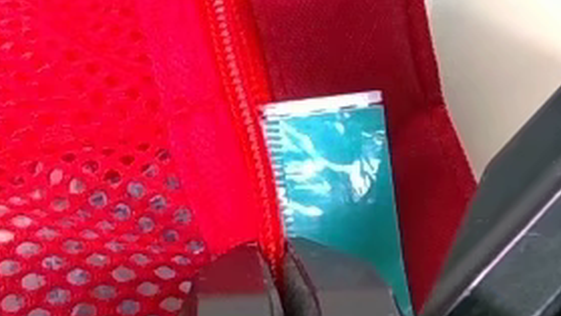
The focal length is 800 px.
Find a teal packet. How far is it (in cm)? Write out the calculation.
Pixel: (330, 180)
Edge pixels: (282, 216), (394, 201)
Size in pixels = √((394 - 282)² + (216 - 201)²) = 113 px
Actual size ≈ 1.6 cm
Distance = focal length · actual size / size in pixels = 800 · 1.6 / 113 = 11.3 cm
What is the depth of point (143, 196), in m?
0.12
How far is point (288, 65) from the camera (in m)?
0.14
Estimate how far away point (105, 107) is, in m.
0.12
